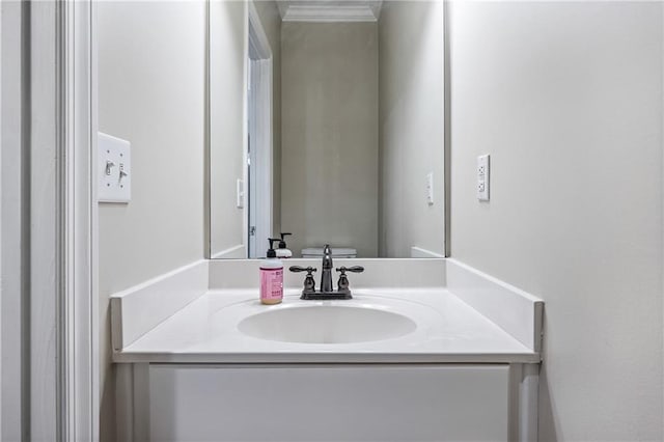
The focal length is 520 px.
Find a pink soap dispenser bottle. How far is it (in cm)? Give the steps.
Location: (271, 277)
Endpoints: (271, 238), (271, 303)
Size in the image = 303 - 238 = 65 px
Real size: about 16.3 cm
Depth = focal length * real size / size in the image = 520 * 16.3 / 65 = 130.4 cm
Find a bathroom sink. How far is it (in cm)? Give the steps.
Location: (327, 324)
Endpoints: (238, 324), (416, 326)
Size in the image = sqrt((416 - 238)^2 + (326 - 324)^2) = 178 px
Real size: about 44.2 cm
Depth = focal length * real size / size in the image = 520 * 44.2 / 178 = 129.1 cm
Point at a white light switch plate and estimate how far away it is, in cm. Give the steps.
Location: (113, 169)
Endpoints: (111, 136), (116, 201)
Size in the image = sqrt((116 - 111)^2 + (201 - 136)^2) = 65 px
Real size: about 12.0 cm
Depth = focal length * real size / size in the image = 520 * 12.0 / 65 = 96.0 cm
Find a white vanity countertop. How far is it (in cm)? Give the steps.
Location: (415, 347)
Endpoints: (113, 356), (536, 353)
Size in the image = sqrt((536 - 113)^2 + (356 - 353)^2) = 423 px
Real size: about 84.3 cm
Depth = focal length * real size / size in the image = 520 * 84.3 / 423 = 103.6 cm
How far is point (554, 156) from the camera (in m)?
0.903
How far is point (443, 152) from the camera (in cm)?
148.6
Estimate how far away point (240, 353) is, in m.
0.959
